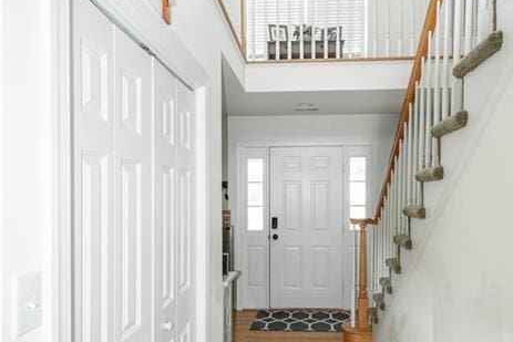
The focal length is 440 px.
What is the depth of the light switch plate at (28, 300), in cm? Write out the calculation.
Endpoints: (28, 273), (28, 333)
Physical size ≈ 11.7 cm
Size in pixels = 333 - 273 = 60 px
Depth = focal length * physical size / size in pixels = 440 * 11.7 / 60 = 85.8 cm
